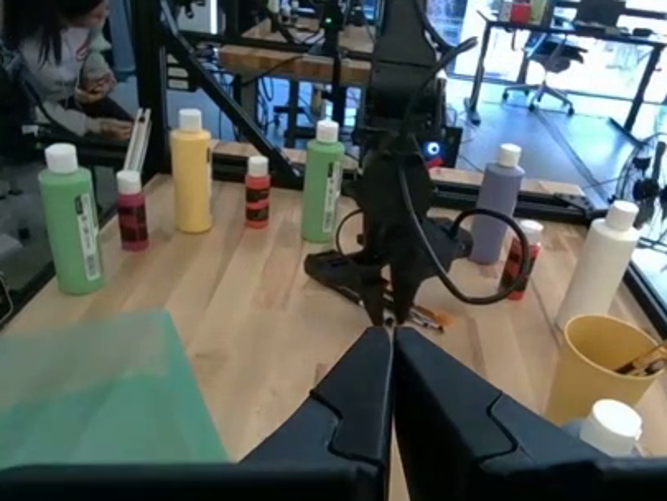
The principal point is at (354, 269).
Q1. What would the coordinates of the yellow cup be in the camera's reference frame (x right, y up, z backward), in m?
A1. (0.228, -0.068, -0.477)

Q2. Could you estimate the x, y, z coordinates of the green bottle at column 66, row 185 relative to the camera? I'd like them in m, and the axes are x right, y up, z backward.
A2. (-0.282, 0.080, -0.532)

